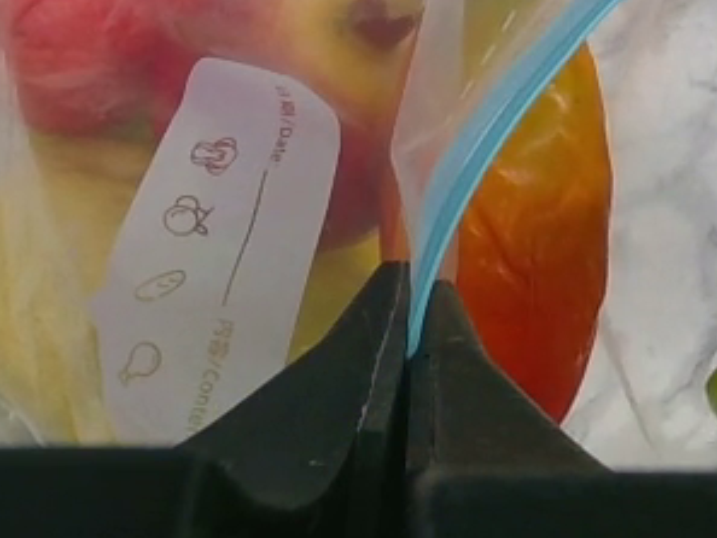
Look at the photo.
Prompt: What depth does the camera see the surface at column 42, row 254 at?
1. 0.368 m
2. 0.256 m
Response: 2

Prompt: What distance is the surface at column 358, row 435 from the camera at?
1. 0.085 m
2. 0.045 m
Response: 1

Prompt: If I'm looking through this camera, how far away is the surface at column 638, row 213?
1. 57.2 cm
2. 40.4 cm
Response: 2

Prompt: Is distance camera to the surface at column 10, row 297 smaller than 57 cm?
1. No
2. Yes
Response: 2

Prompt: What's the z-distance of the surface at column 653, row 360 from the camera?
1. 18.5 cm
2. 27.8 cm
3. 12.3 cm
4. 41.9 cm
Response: 4

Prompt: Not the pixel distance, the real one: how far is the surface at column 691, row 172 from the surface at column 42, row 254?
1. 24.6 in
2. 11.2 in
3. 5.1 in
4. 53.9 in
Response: 2

